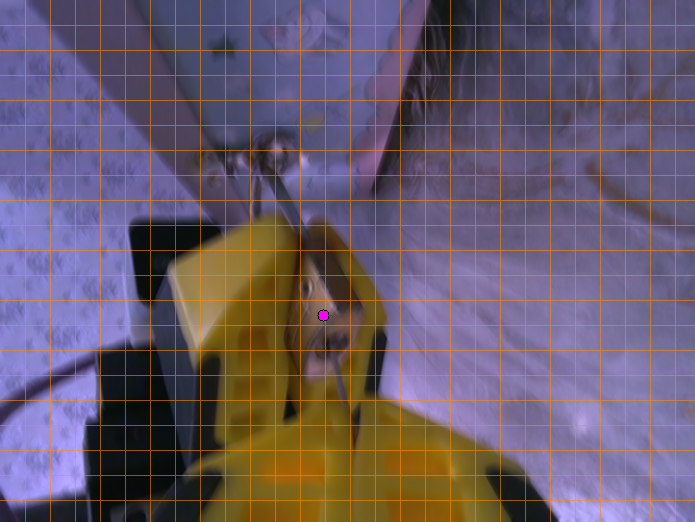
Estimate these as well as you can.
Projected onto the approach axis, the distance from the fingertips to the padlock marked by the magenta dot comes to 1.1 cm.
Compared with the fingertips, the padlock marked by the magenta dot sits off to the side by 0.7 cm to the left.
